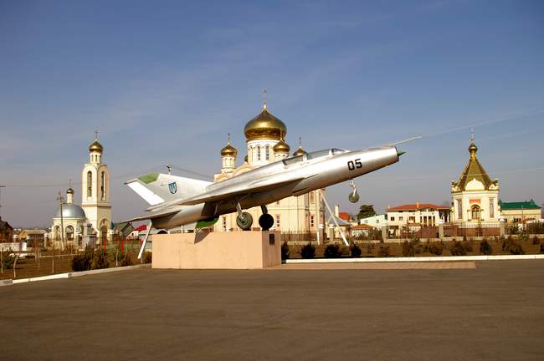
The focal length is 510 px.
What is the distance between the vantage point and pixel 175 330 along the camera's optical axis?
885 cm

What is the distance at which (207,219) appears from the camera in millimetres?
24125

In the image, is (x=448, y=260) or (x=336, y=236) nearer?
(x=448, y=260)

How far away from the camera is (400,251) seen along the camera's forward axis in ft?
130

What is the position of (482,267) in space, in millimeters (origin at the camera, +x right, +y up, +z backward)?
(7867, -3269, -18891)

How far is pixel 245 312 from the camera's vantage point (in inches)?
410

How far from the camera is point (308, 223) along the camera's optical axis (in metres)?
77.2

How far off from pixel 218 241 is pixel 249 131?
187 feet

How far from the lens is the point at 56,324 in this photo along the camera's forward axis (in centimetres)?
970

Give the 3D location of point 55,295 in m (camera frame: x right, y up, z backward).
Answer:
(-6.09, -3.24, -14.23)

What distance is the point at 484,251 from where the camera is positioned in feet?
101

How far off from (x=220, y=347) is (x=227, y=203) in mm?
16145

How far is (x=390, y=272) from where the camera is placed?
60.0 feet

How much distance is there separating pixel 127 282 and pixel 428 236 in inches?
2035

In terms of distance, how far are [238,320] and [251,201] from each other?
13.7 metres

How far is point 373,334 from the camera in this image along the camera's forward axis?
26.5ft

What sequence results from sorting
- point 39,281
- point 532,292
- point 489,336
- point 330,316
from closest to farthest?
point 489,336
point 330,316
point 532,292
point 39,281

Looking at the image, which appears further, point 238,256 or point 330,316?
point 238,256

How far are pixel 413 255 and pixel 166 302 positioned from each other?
23.1 metres

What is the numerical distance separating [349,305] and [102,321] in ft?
16.7

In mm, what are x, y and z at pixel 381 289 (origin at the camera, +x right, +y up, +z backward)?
(2858, -2858, -13227)

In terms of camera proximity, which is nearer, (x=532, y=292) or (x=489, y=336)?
(x=489, y=336)

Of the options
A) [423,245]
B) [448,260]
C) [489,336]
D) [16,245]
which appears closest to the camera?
[489,336]
